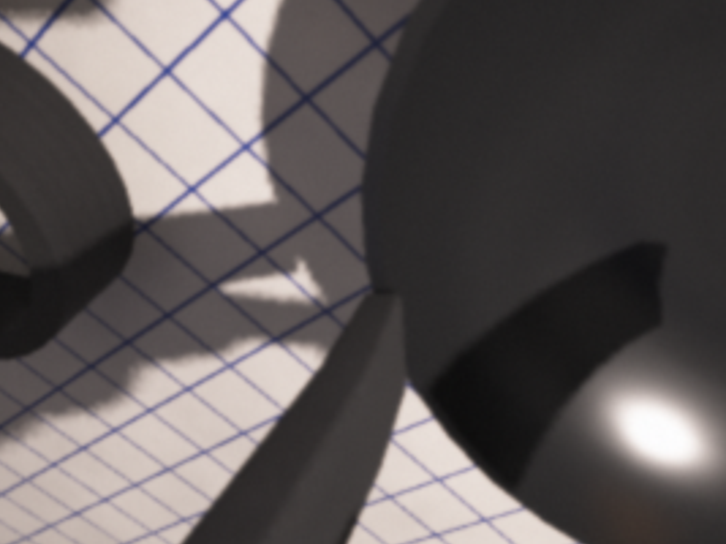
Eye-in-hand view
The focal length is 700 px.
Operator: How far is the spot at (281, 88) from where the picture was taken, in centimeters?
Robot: 15.8
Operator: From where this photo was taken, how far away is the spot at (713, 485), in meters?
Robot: 0.152
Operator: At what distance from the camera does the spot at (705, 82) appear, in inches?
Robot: 4.4
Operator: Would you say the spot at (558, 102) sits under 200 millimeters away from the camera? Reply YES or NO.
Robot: YES
